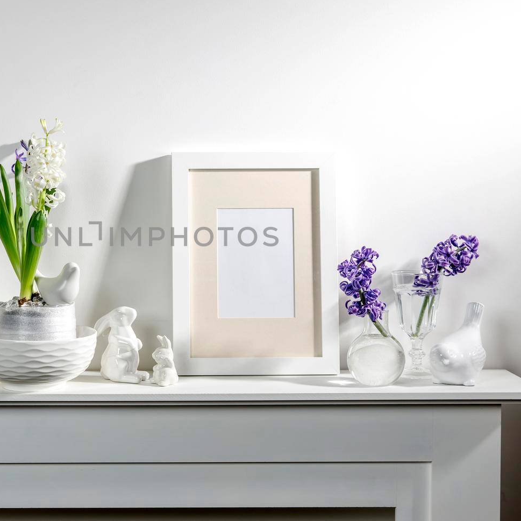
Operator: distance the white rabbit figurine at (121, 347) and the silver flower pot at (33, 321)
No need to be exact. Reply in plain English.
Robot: Between the white rabbit figurine at (121, 347) and the silver flower pot at (33, 321), the distance is 15 cm.
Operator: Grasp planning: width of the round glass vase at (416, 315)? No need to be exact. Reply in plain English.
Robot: The span of the round glass vase at (416, 315) from edge to edge is 6 cm.
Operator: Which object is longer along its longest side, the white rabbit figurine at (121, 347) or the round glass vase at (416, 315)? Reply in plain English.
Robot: Of the two objects, the white rabbit figurine at (121, 347) and the round glass vase at (416, 315), the larger is the round glass vase.
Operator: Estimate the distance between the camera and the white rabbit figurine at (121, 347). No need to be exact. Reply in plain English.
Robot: The estimated depth of the white rabbit figurine at (121, 347) from the camera is 114 cm.
